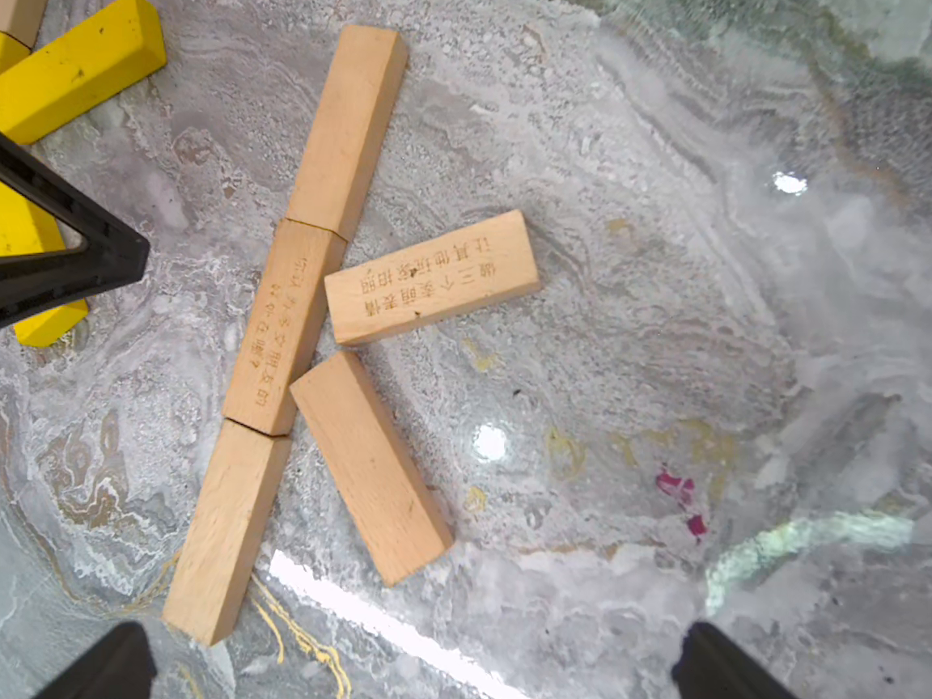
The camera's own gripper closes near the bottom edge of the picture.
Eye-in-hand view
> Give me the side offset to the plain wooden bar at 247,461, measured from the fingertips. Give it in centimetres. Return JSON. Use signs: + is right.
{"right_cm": -6.1}
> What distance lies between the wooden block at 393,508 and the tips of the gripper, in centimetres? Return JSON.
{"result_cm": 9.1}
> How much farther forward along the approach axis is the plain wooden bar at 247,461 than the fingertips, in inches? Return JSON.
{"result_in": 4.0}
